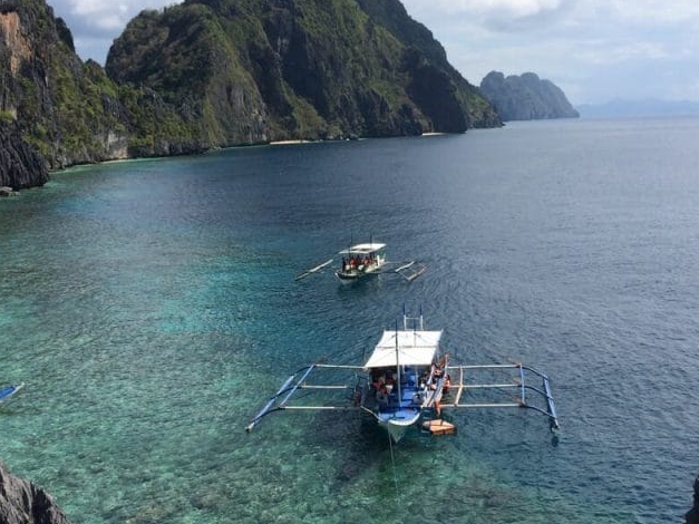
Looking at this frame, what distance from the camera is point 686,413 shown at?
4416cm

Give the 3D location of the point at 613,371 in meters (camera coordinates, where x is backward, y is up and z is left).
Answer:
(-50.96, -7.52, -18.04)

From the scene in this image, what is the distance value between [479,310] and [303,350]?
17993mm

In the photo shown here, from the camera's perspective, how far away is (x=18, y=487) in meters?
24.5

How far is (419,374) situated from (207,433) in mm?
14204

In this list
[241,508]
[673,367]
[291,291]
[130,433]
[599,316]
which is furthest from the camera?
[291,291]

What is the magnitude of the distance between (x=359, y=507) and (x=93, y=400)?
67.7 ft

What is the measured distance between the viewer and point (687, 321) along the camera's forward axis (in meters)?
60.8

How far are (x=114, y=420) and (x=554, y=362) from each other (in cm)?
2995

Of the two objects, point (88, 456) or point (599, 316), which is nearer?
point (88, 456)

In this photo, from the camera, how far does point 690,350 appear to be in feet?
178

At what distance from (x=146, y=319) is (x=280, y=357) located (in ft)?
50.0

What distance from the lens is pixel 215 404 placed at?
47.1 m

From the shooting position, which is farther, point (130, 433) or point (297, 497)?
point (130, 433)

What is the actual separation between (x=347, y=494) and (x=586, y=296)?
134 feet

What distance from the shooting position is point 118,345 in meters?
57.8

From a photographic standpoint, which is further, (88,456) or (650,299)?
(650,299)

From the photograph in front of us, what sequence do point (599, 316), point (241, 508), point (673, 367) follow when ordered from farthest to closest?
point (599, 316) → point (673, 367) → point (241, 508)

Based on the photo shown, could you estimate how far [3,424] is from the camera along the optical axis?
4366cm

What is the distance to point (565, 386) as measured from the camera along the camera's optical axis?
48.9 meters

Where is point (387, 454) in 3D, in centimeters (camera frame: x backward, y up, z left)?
(-4084, -1052, -207)

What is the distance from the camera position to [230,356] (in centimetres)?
5596

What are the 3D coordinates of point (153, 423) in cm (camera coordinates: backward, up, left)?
(-4408, -951, 1156)
